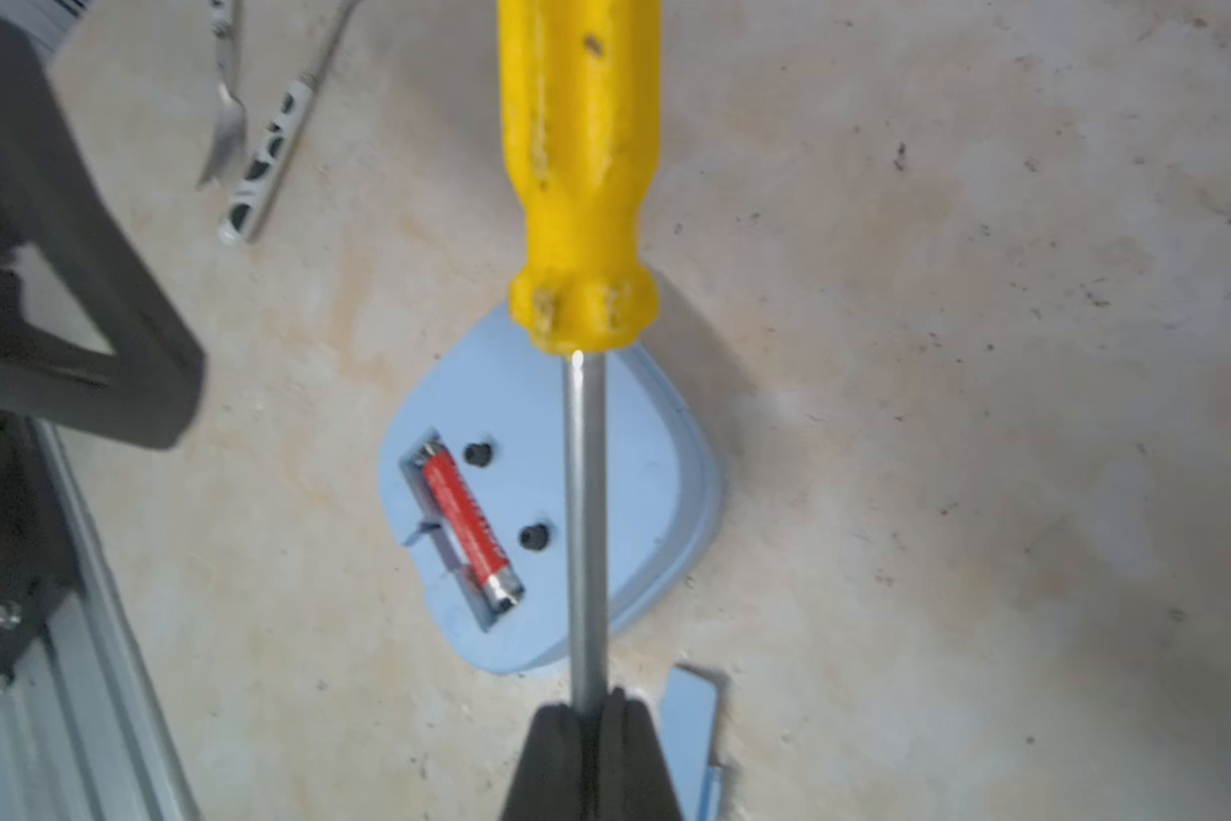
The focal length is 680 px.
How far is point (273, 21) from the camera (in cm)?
36.1
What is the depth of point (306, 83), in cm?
32.8
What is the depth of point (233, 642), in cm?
27.6
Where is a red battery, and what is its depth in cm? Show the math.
Position in the image: (445, 483)
Endpoints: (426, 444), (510, 607)
Size in the image = sqrt((510 - 426)^2 + (607 - 444)^2) = 183 px
True size: about 5.2 cm
Distance = focal length * true size / size in the image = 680 * 5.2 / 183 = 19.3 cm
